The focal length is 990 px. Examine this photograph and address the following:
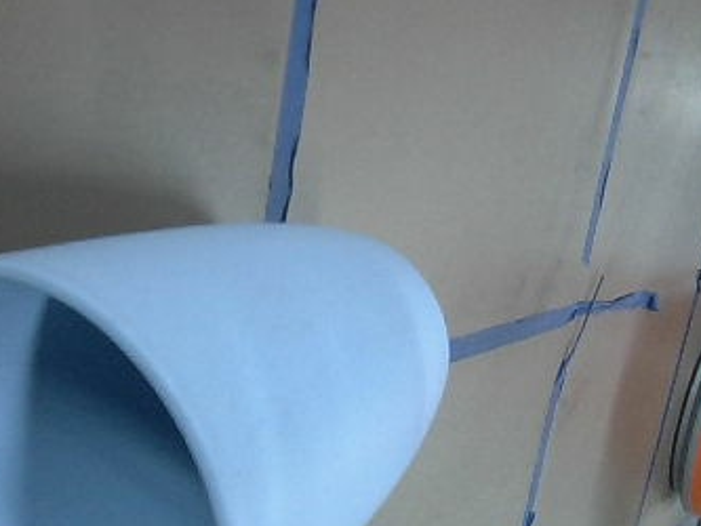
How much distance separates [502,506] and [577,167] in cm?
15.8

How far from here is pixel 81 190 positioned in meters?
0.201

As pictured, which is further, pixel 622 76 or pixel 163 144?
pixel 622 76

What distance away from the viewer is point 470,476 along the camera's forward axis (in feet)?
1.356

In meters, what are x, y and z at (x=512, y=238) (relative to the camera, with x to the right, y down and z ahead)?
(0.063, -0.009, 0.389)

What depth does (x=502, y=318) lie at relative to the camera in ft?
1.314

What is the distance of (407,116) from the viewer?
0.988 feet

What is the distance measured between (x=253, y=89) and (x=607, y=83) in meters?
0.236

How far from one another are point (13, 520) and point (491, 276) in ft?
0.753

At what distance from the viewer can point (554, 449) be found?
1.635 feet

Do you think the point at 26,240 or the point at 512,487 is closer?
the point at 26,240

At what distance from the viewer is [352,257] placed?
0.201 metres

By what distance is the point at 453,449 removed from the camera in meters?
0.391

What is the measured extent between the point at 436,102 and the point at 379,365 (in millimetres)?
146

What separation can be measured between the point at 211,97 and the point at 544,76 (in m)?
0.185

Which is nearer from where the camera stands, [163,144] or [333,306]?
[333,306]

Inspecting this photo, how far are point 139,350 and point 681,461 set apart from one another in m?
0.670

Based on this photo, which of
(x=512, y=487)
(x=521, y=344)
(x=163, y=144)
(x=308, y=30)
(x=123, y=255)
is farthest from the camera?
(x=512, y=487)

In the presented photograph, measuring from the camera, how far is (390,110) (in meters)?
0.293

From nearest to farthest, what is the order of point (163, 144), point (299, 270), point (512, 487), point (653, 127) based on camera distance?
point (299, 270) → point (163, 144) → point (512, 487) → point (653, 127)

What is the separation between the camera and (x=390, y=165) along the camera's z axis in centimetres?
30.0

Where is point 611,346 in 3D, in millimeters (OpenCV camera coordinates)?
(140, 45, 536)

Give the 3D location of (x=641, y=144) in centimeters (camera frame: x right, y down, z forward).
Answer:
(14.1, -5.7, 49.1)
